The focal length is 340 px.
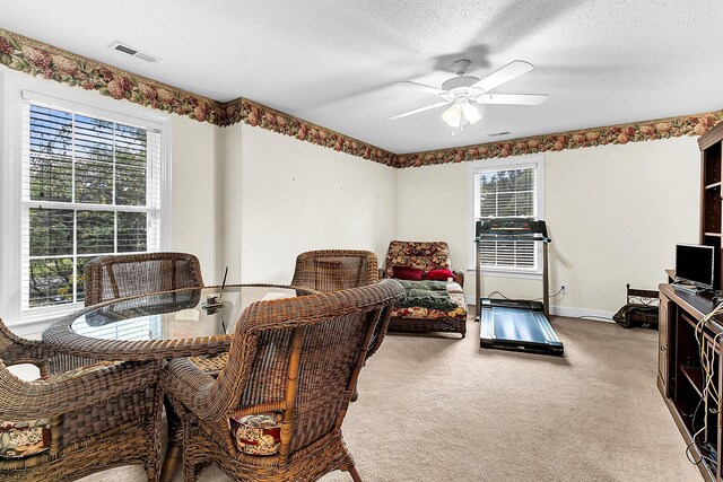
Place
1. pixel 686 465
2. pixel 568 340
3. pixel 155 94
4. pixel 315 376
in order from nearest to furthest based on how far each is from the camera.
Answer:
1. pixel 315 376
2. pixel 686 465
3. pixel 155 94
4. pixel 568 340

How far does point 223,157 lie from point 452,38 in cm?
250

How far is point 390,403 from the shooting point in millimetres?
2389

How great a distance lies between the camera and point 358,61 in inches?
106

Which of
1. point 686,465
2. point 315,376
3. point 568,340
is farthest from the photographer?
point 568,340

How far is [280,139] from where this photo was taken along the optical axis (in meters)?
3.92

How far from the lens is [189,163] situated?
133 inches

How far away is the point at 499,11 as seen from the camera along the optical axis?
80.7 inches

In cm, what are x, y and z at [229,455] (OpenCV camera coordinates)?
(-46, 75, 119)

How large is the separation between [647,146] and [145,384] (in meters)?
5.49

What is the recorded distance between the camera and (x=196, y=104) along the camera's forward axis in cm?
339

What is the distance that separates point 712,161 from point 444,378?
8.41 feet

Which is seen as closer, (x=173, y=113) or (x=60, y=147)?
(x=60, y=147)

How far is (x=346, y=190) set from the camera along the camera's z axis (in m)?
5.00

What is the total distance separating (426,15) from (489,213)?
12.4 feet

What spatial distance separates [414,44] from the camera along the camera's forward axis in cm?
242

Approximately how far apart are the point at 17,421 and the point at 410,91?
131 inches

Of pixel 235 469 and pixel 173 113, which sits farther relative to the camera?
pixel 173 113

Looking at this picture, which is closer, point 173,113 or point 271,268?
point 173,113

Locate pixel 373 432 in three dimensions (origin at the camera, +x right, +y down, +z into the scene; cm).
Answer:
(7, 115, 205)

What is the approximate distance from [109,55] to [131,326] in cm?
229

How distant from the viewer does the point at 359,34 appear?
232cm

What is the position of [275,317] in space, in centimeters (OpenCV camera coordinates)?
(-22, 20, 87)
